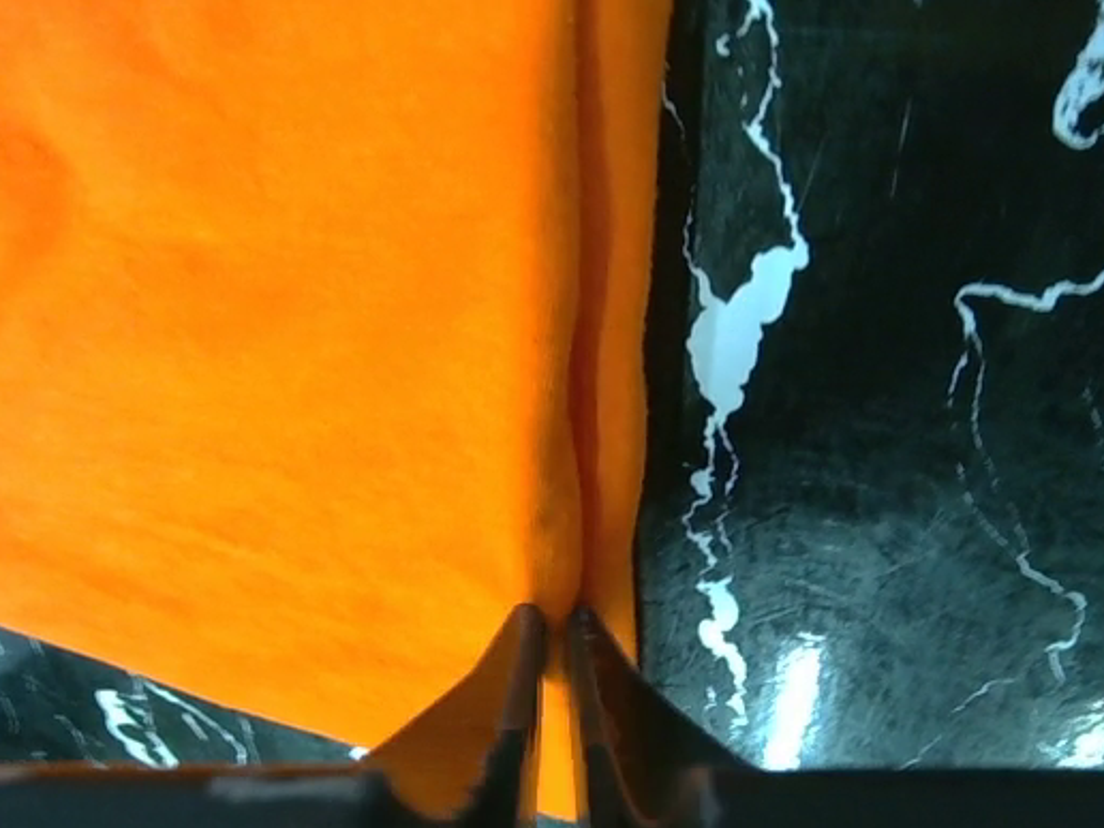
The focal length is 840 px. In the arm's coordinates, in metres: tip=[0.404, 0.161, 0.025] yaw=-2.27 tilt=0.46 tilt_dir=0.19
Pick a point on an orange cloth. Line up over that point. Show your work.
Orange cloth: at (257, 283)
Spot straight below the gripper: (557, 612)
Offset right in the picture ≈ -0.051 m
Offset up in the picture ≈ 0.055 m
Picture right, in the arm's axes = (cos(yaw), sin(yaw)) = (cos(-2.27), sin(-2.27)) = (-0.644, -0.765)
Picture up, in the arm's axes = (-sin(yaw), cos(yaw)) = (0.765, -0.644)
Move = offset right * picture right + offset up * picture up = -0.051 * (-0.644, -0.765) + 0.055 * (0.765, -0.644) = (0.075, 0.004) m
New position = tip + move = (0.404, 0.161) + (0.075, 0.004) = (0.479, 0.165) m
Length of the move = sqrt(0.075^2 + 0.004^2) = 0.075 m
Lined up before the move (within 0.02 m)? 0.075 >= 0.02, so no
